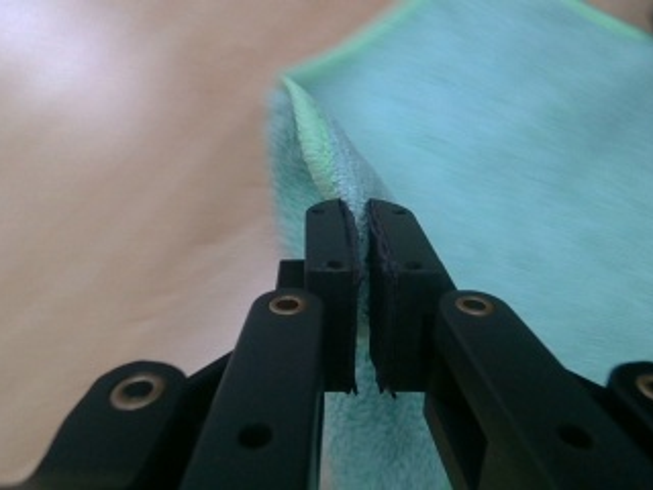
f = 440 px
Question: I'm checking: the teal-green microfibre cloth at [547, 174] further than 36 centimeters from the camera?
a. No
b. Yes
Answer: a. No

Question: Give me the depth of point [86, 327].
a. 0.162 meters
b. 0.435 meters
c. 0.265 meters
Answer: a. 0.162 meters

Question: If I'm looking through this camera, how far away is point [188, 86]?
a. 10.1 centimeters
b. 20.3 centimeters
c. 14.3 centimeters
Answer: b. 20.3 centimeters

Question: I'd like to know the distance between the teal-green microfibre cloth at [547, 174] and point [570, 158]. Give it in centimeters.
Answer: 1.3 centimeters

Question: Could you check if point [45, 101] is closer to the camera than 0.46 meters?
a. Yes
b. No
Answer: a. Yes

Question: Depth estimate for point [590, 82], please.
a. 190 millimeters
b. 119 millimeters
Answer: a. 190 millimeters

